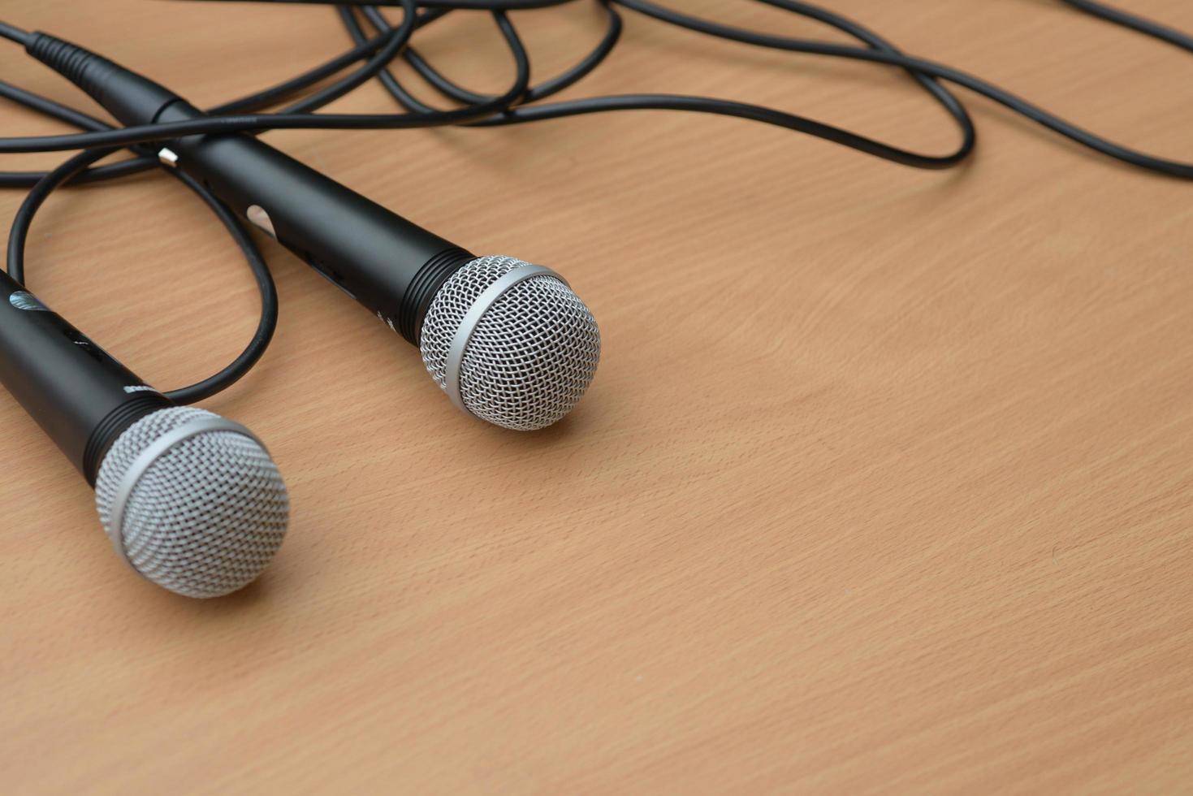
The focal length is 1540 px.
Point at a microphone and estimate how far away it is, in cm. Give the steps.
Pixel: (379, 258)
Endpoints: (31, 38), (585, 391)
Apparent span = sqrt((585 - 31)^2 + (391 - 38)^2) = 657 px
Actual span ≈ 20.3 cm
Depth = focal length * actual span / apparent span = 1540 * 20.3 / 657 = 47.6 cm
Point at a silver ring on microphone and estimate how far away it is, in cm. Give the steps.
Pixel: (150, 460)
Endpoints: (107, 523), (223, 417)
Apparent span = sqrt((223 - 107)^2 + (523 - 417)^2) = 157 px
Actual span ≈ 4.2 cm
Depth = focal length * actual span / apparent span = 1540 * 4.2 / 157 = 41.2 cm
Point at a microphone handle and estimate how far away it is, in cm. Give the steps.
Pixel: (283, 197)
Endpoints: (32, 36), (433, 294)
Apparent span = sqrt((433 - 32)^2 + (294 - 36)^2) = 477 px
Actual span ≈ 15.5 cm
Depth = focal length * actual span / apparent span = 1540 * 15.5 / 477 = 50.0 cm
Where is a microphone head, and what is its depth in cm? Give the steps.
Pixel: (191, 503)
Endpoints: (117, 438), (267, 564)
Apparent span = sqrt((267 - 117)^2 + (564 - 438)^2) = 196 px
Actual span ≈ 5.3 cm
Depth = focal length * actual span / apparent span = 1540 * 5.3 / 196 = 41.6 cm
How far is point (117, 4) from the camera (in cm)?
64.8
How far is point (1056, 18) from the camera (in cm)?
69.3
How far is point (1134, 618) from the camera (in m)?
0.457
